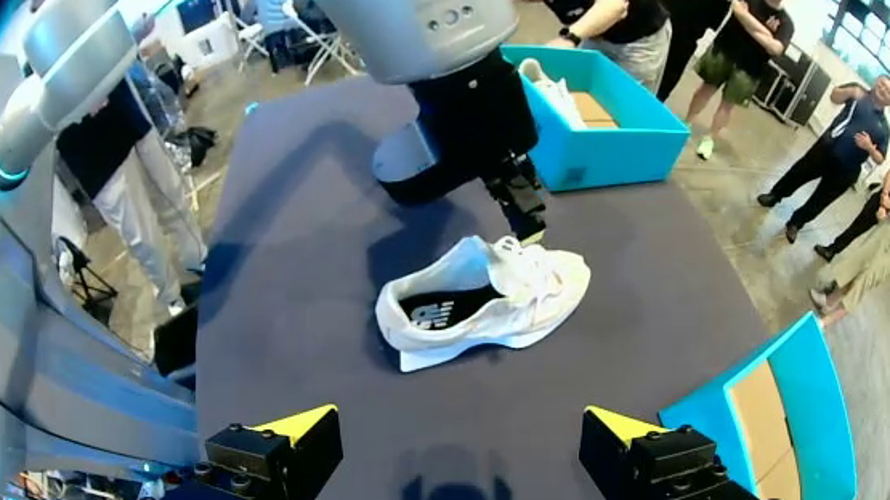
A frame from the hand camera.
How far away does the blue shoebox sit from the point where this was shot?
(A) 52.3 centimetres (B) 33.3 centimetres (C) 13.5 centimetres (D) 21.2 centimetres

(A)

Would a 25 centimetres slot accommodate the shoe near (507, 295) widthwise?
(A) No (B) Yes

(B)

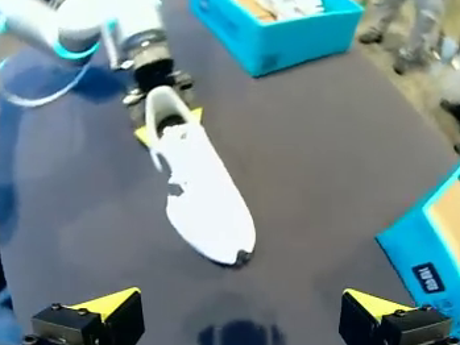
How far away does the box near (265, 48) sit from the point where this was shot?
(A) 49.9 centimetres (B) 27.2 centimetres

(A)

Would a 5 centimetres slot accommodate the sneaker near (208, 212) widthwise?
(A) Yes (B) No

(B)

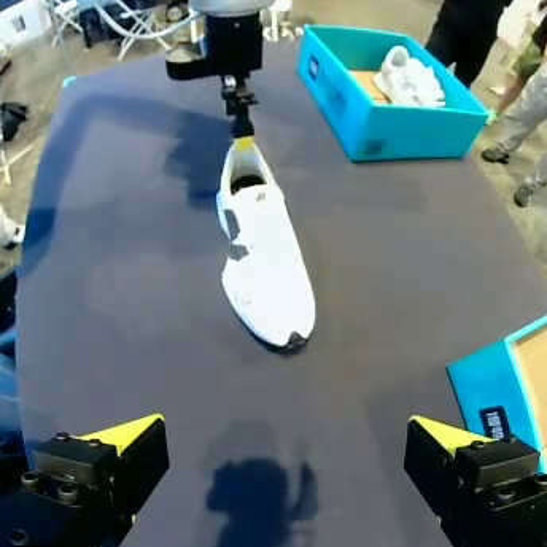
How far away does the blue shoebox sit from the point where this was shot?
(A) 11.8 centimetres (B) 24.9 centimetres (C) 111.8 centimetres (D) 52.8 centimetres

(D)

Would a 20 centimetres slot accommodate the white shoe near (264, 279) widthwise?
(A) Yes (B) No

(A)

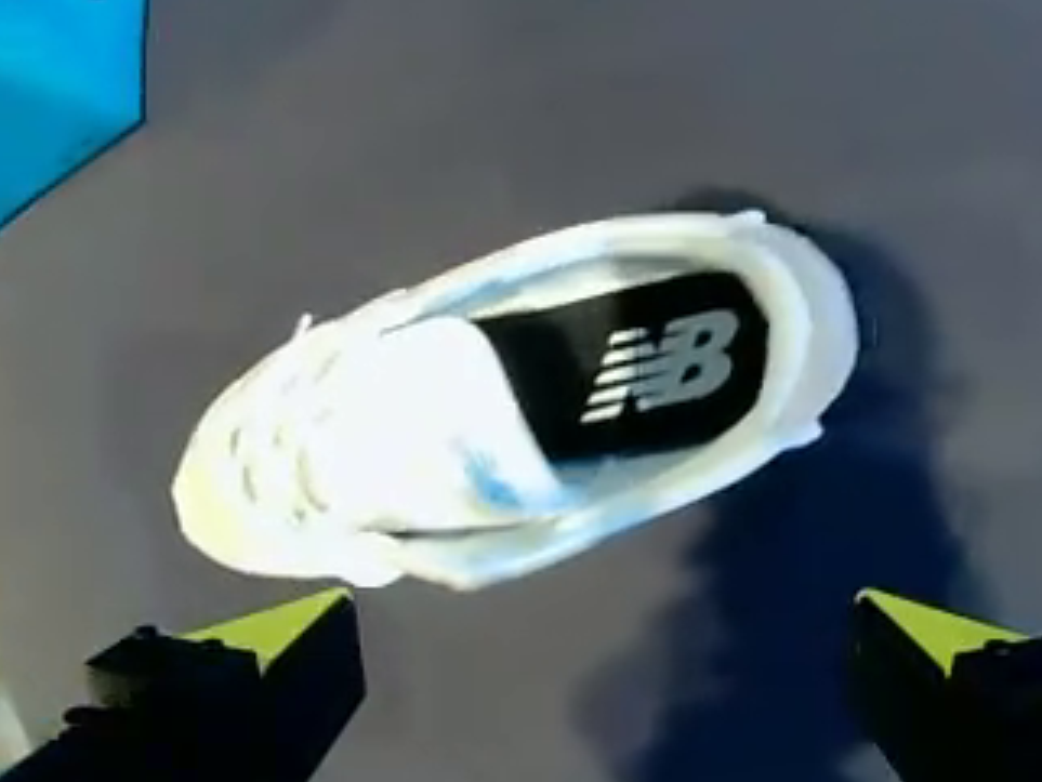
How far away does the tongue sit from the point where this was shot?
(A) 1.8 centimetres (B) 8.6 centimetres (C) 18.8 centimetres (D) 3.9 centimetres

(C)

